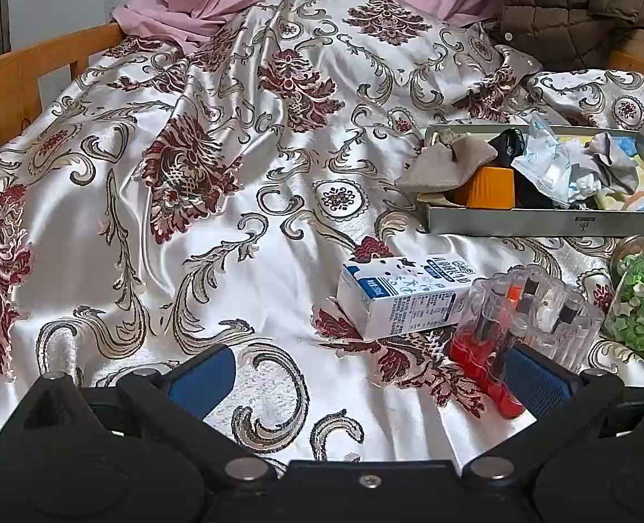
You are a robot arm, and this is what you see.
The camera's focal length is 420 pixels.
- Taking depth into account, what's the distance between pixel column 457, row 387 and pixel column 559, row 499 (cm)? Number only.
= 22.8
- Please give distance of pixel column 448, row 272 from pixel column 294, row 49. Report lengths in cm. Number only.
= 54.7
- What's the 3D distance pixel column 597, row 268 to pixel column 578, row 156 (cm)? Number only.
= 14.3
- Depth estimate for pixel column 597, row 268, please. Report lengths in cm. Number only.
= 35.8
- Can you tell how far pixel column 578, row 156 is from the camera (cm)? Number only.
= 41.1
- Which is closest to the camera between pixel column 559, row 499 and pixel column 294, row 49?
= pixel column 559, row 499
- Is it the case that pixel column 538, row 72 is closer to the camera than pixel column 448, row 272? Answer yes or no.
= no
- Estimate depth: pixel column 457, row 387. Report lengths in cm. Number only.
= 26.1
